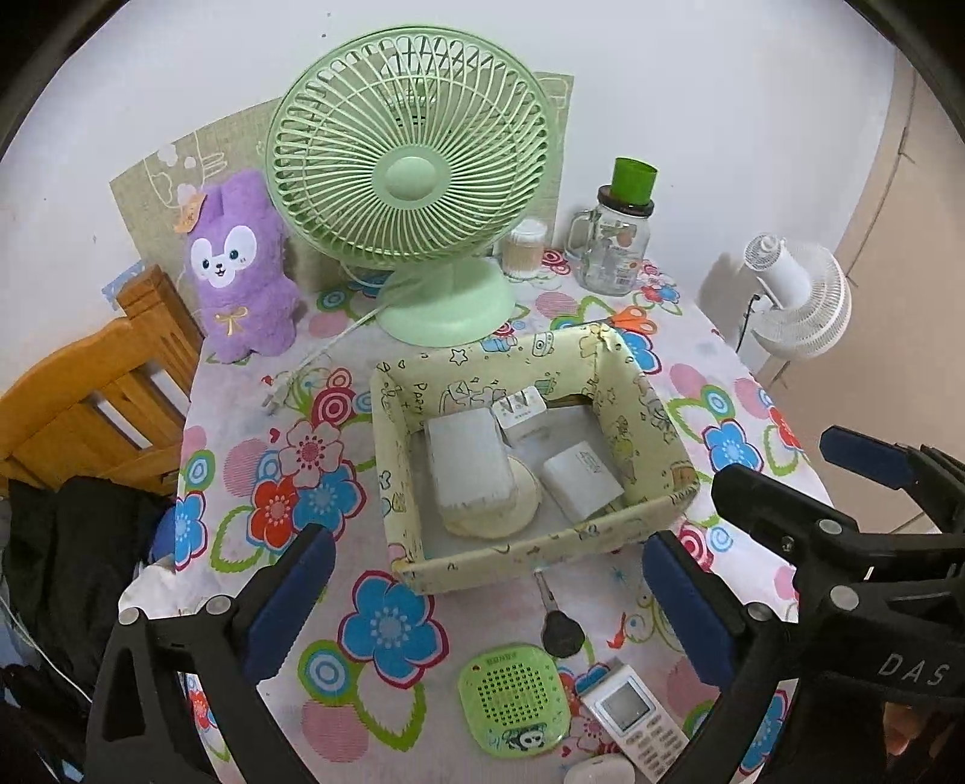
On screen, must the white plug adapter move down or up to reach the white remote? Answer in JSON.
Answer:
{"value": "down"}
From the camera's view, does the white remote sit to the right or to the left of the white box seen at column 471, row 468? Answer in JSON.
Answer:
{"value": "right"}
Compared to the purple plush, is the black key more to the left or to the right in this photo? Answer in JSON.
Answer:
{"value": "right"}
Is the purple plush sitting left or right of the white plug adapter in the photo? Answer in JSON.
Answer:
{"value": "left"}
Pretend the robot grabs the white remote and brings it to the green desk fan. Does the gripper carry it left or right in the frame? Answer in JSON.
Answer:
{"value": "left"}
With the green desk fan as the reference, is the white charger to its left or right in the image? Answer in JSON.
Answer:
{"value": "right"}
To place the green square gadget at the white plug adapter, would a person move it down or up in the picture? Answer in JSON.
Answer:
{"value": "up"}
